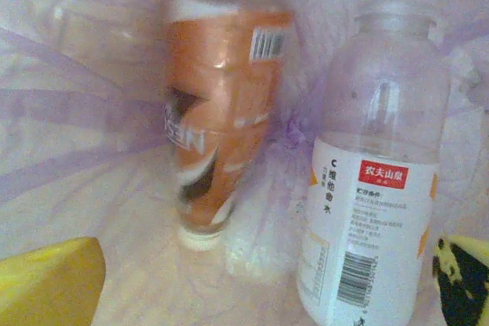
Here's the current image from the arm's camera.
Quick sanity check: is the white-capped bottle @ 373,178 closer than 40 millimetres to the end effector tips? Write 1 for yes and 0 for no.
0
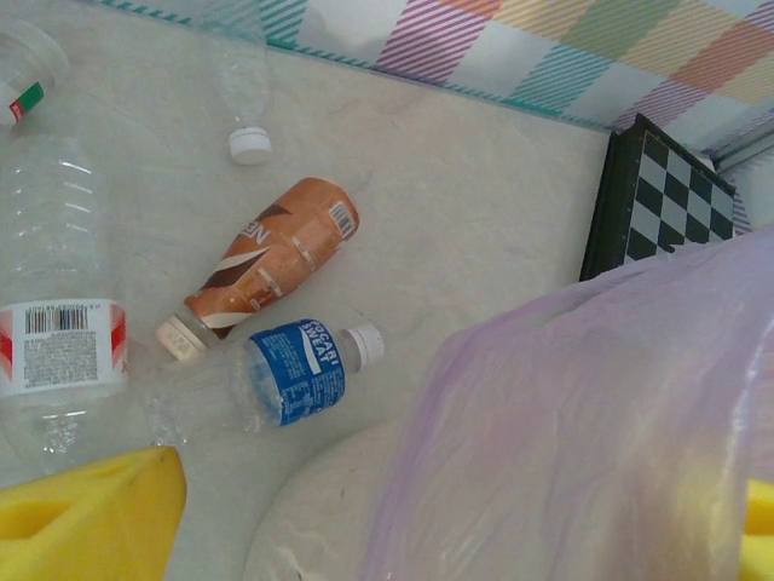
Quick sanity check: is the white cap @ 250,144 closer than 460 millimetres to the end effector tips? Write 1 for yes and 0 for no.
1
